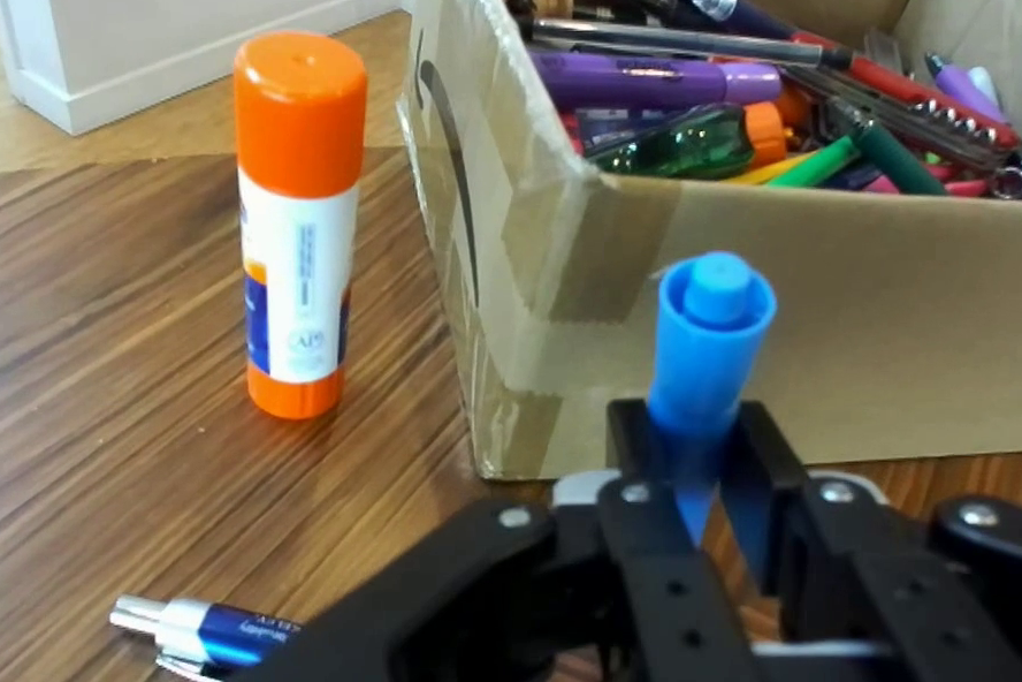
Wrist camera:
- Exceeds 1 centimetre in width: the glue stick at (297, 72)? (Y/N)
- Y
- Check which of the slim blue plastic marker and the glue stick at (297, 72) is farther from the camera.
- the glue stick
